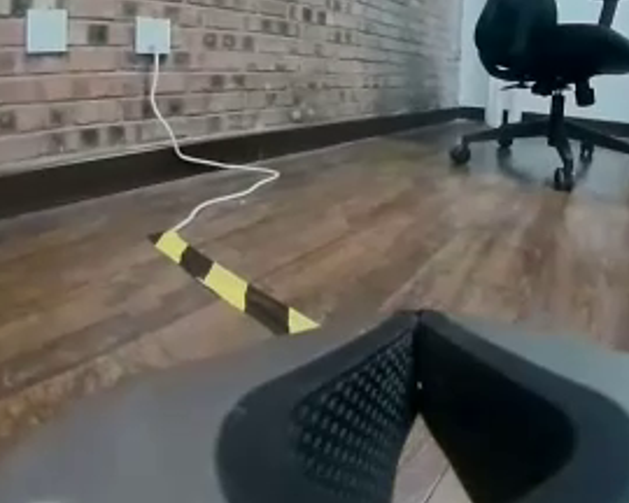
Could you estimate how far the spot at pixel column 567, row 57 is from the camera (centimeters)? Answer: 68.0cm
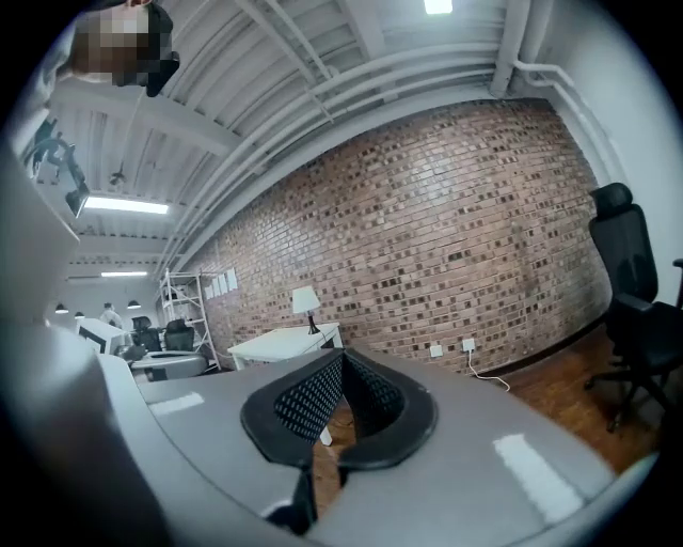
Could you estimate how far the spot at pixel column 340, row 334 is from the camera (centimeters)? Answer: 136.4cm
